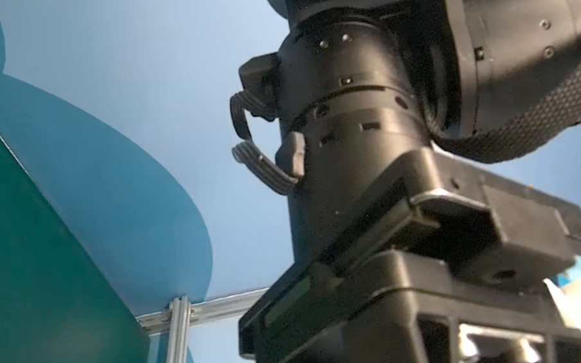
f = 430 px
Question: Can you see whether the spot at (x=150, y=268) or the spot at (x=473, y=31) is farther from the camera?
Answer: Looks like the spot at (x=150, y=268).

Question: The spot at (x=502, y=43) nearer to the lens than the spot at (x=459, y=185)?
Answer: No.

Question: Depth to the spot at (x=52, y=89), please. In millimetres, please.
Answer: Roughly 633 mm.

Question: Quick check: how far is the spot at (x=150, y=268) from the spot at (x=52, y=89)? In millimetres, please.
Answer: Approximately 375 mm.

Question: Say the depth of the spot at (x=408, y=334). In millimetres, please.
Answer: The spot at (x=408, y=334) sits about 97 mm away.

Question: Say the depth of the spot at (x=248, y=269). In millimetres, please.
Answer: It's 890 mm away.

